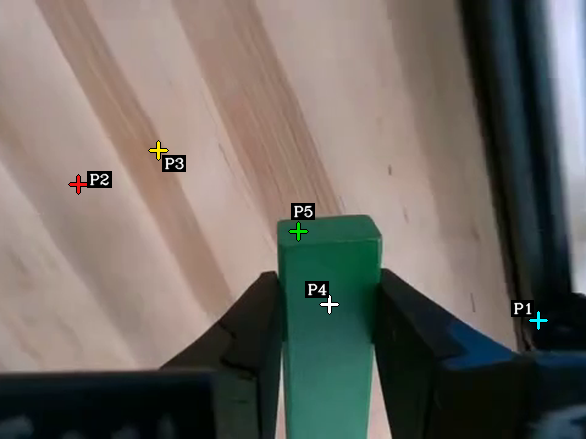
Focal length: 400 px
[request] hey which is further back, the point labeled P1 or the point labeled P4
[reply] The point labeled P1.
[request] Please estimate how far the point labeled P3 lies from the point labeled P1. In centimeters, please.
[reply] Around 19.0 cm.
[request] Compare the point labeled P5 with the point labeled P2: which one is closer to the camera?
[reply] The point labeled P5.
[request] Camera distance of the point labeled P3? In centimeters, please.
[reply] Around 16.3 cm.
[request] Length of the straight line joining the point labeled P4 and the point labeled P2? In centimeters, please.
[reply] Around 12.7 cm.
